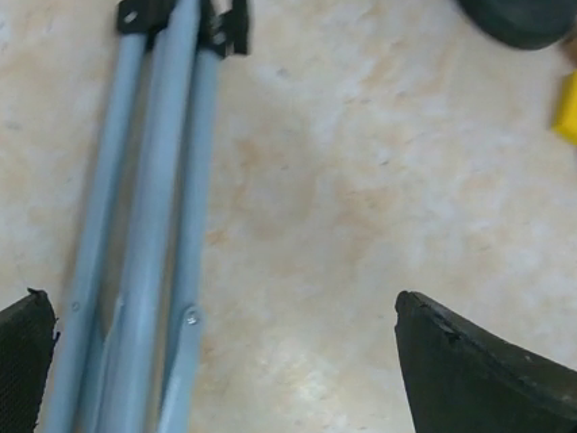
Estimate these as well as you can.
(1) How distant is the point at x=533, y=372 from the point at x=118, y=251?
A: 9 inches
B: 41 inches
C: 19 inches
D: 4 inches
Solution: A
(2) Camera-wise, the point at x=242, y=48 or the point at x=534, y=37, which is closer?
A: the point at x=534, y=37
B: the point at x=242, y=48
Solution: B
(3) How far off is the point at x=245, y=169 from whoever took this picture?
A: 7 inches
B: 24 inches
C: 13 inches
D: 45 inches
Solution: C
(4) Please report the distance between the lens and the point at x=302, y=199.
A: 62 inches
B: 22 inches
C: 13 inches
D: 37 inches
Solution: C
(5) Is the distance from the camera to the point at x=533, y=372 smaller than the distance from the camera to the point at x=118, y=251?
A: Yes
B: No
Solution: A
